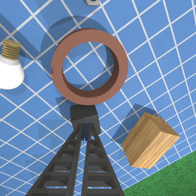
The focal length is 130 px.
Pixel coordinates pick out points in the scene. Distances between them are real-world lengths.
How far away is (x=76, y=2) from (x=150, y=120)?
21.2cm

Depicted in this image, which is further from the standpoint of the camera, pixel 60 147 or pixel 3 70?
pixel 60 147

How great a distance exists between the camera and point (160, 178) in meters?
1.888

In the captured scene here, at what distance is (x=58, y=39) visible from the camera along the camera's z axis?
16.8 cm

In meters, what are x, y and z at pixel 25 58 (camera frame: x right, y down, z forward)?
(-0.094, -0.051, 0.171)

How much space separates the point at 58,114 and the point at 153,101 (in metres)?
0.177

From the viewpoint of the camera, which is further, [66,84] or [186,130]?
[186,130]

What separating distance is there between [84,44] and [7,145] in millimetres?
219

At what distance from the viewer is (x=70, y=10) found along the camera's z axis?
155mm

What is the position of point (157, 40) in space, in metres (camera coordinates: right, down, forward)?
(0.089, -0.085, 0.195)

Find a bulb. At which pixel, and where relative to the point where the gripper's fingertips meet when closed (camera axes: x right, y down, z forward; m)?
(10, 65), offset (-0.085, -0.062, 0.015)

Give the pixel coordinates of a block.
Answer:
(148, 141)

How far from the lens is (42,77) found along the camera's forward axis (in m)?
0.188

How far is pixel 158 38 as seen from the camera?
19.4cm

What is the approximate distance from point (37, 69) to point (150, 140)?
0.213m

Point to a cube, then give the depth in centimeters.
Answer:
(85, 116), 19.1 centimeters

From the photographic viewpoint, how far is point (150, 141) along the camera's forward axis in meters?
0.227

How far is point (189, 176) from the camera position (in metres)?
2.062

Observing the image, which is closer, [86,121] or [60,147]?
[86,121]

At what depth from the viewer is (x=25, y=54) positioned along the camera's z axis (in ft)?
0.553
